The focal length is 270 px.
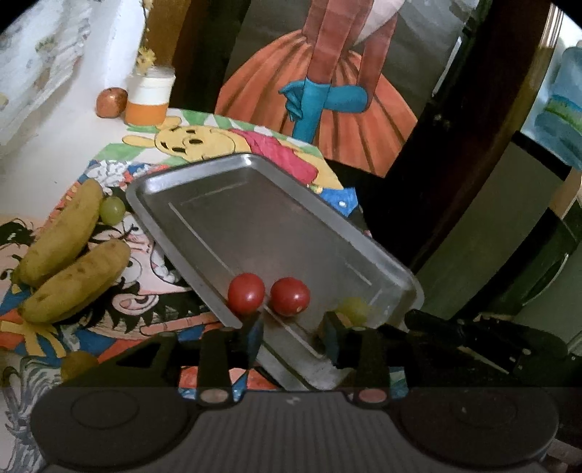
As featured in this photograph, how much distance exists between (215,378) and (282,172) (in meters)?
0.304

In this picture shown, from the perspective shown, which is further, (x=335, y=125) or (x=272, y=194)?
(x=335, y=125)

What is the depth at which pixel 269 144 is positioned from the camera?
0.461m

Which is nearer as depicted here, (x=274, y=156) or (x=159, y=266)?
(x=159, y=266)

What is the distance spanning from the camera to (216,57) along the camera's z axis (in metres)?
0.539

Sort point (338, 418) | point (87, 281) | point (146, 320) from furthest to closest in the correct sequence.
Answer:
point (146, 320), point (87, 281), point (338, 418)

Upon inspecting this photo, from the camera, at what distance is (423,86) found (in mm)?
628

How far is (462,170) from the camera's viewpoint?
26.03 inches

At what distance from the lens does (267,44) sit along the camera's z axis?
0.530m

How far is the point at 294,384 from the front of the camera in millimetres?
154

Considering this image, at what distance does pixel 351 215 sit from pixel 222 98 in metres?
0.531

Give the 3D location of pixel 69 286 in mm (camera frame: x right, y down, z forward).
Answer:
(-137, 21, 122)

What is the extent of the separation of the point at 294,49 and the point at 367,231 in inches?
21.50

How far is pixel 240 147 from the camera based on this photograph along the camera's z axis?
16.15 inches

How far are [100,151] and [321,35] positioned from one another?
23.20 inches

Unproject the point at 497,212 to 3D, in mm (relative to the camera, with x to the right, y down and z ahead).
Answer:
(544, -107, 559)

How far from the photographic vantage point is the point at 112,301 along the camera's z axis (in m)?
0.159

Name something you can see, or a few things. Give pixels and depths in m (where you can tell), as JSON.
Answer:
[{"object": "steel tray", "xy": [254, 218], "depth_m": 0.279}, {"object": "green grape", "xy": [352, 308]}, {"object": "small brown fruit", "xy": [78, 364], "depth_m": 0.100}]
